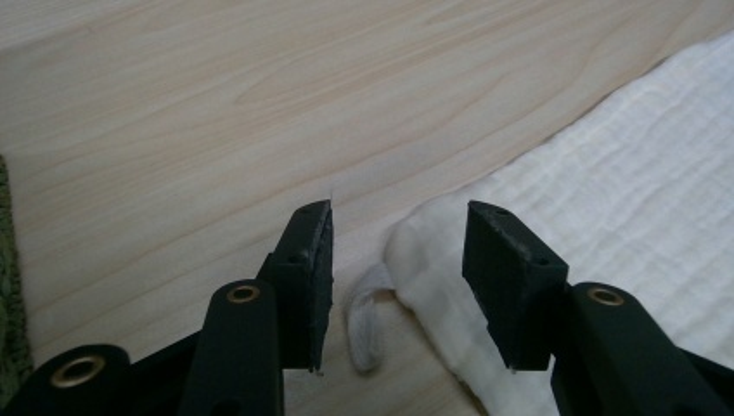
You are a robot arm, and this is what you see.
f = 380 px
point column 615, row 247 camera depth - 5.1 in
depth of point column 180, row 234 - 5.2 in
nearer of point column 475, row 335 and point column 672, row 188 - point column 475, row 335
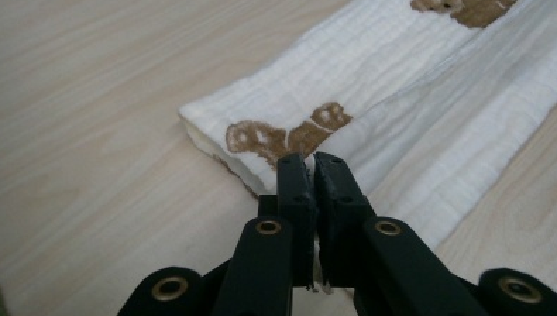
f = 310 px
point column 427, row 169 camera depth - 6.0 in
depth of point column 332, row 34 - 8.2 in
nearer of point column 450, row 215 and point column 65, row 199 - point column 450, row 215
